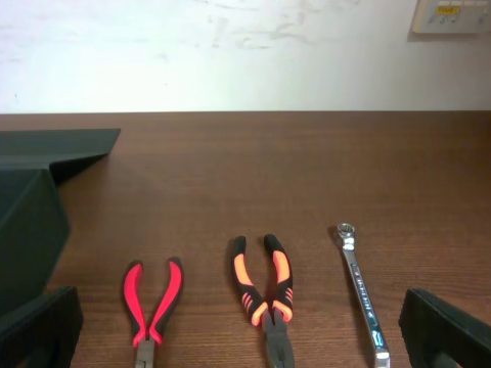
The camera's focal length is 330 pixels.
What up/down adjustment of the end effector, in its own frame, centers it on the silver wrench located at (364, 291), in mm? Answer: down by 133 mm
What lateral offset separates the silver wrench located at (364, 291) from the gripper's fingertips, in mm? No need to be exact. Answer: right by 106 mm
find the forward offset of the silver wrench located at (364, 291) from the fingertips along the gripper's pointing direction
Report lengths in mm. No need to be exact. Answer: 149 mm
